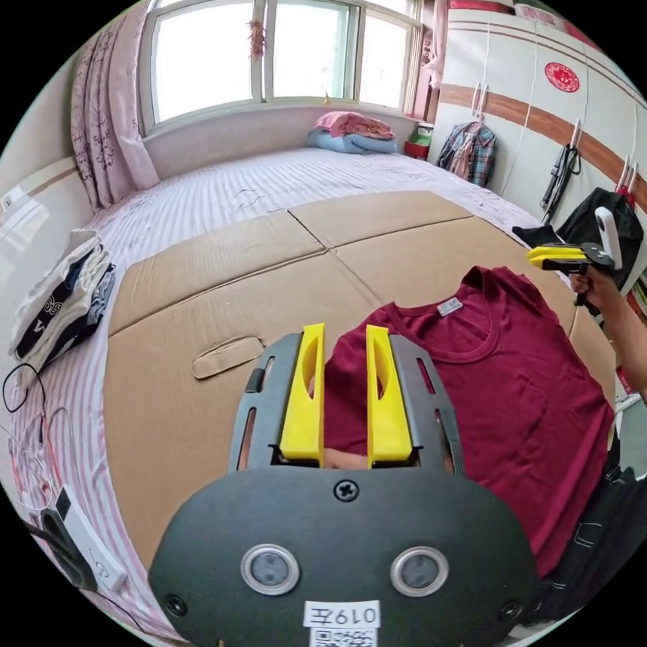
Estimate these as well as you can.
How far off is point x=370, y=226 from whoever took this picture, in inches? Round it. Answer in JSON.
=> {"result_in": 25}
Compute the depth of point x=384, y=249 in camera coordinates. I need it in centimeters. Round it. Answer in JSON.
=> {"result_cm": 55}
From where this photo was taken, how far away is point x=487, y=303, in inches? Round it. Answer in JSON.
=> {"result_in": 17}
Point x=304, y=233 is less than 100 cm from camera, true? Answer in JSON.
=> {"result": true}
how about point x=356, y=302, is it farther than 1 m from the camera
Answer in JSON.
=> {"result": false}
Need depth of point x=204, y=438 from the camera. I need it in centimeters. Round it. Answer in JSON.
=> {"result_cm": 26}
